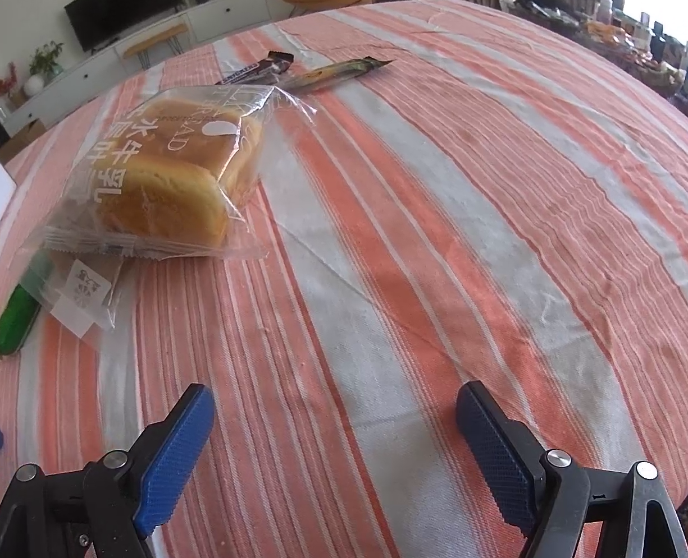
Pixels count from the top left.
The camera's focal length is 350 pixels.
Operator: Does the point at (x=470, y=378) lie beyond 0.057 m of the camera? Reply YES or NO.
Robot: YES
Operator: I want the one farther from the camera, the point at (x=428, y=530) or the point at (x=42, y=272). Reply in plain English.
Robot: The point at (x=42, y=272) is further away.
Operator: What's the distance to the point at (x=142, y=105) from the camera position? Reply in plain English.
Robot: It's roughly 0.145 m from the lens.
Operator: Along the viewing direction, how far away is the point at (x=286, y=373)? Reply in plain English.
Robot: Maybe 0.129 m.
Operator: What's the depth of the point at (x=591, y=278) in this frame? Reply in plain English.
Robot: 0.136 m, roughly.
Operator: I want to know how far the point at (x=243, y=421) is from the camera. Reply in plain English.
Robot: 0.119 m, roughly.
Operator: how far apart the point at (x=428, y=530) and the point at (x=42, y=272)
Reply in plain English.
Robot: Just about 0.223 m.
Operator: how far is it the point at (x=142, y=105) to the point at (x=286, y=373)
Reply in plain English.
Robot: ~0.156 m
